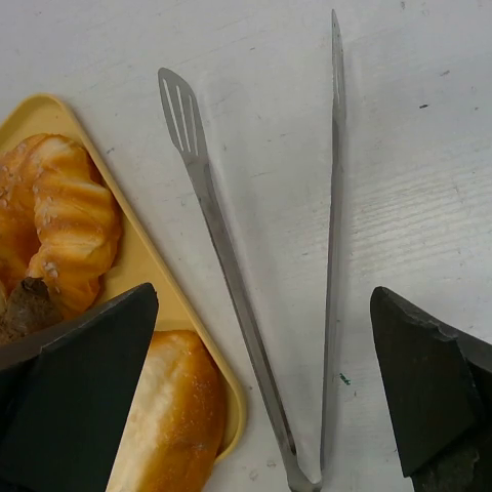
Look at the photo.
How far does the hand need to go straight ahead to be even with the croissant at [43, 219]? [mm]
Approx. 99 mm
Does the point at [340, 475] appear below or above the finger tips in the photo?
Below
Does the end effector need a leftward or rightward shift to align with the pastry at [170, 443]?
Left
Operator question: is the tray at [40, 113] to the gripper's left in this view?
Yes
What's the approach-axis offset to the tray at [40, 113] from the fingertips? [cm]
Approx. 20.6 cm
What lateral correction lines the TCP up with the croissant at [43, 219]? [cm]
Left 14.9 cm
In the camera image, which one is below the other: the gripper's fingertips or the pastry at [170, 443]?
The pastry at [170, 443]
